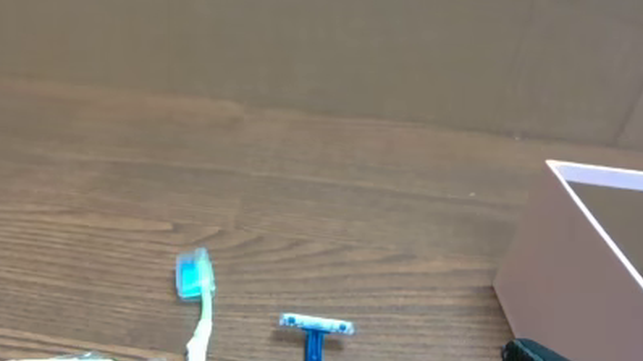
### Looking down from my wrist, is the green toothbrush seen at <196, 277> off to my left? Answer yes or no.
Yes

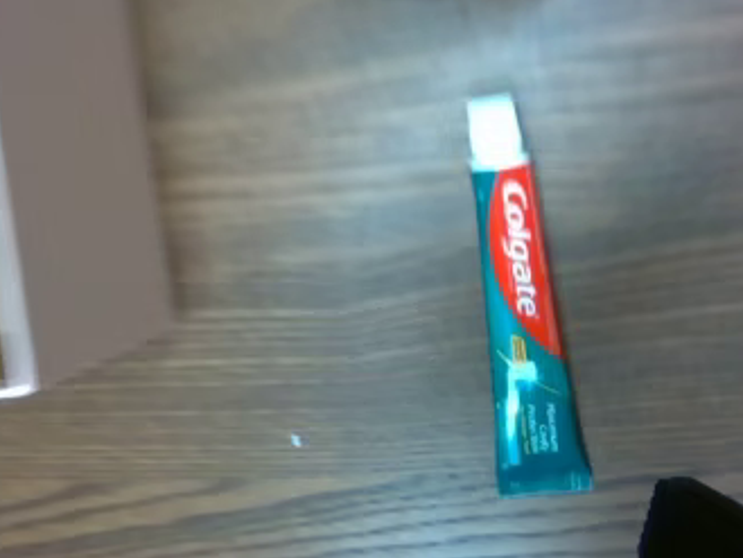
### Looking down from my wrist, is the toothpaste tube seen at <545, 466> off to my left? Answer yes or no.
No

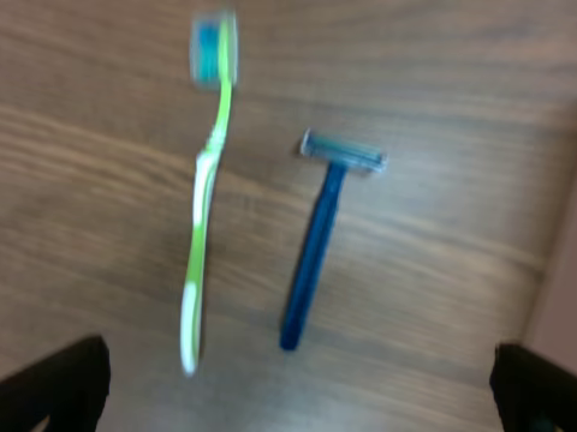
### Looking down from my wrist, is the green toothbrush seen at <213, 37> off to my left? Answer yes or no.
Yes

